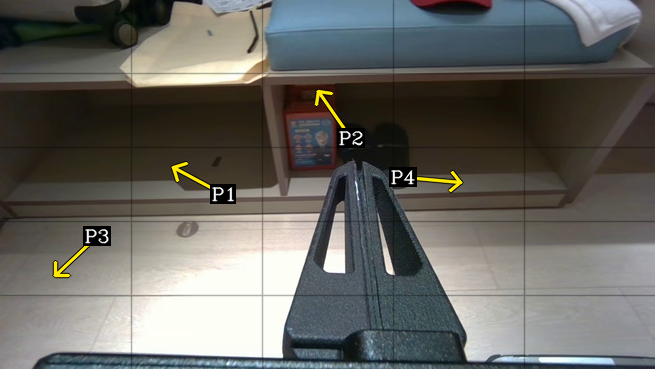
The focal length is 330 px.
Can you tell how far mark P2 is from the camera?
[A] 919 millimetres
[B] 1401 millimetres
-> A
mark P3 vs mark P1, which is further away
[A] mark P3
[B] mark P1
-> B
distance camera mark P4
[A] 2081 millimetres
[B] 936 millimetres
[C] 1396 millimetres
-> B
